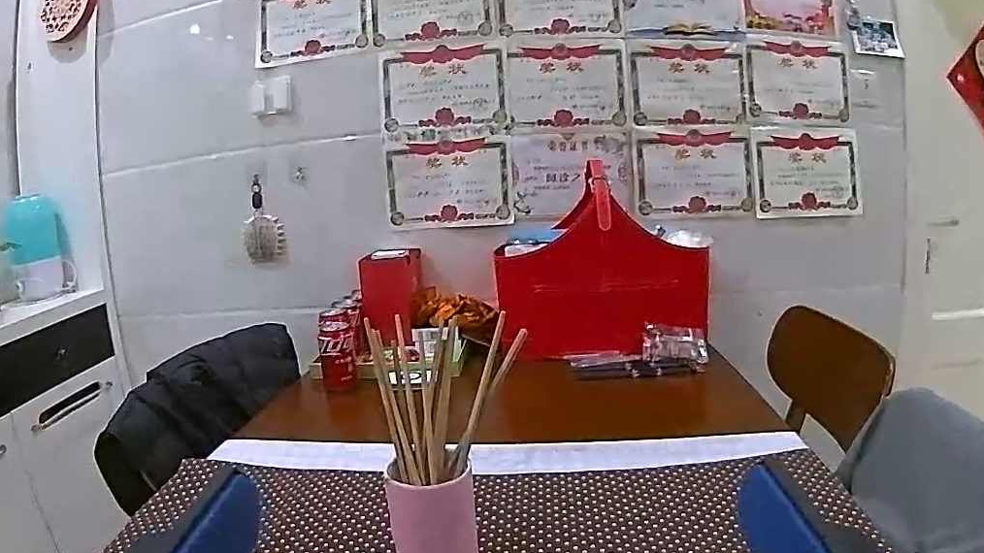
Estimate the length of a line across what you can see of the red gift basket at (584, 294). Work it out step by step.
Real size ≈ 33.3 cm
Opposite edges: (531, 357), (656, 236)
Size in the image = √((656 − 531)² + (357 − 236)²) = 174 px
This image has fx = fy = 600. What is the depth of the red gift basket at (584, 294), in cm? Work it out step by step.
Distance from the camera = focal length × real size ÷ size in the image = 600 × 33.3 ÷ 174 = 114.8 cm
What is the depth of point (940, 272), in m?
1.333
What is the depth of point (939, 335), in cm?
137.5
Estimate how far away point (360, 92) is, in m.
1.263
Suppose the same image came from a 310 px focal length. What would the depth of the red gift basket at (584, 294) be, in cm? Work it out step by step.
Distance from the camera = focal length × real size ÷ size in the image = 310 × 33.3 ÷ 174 = 59.3 cm
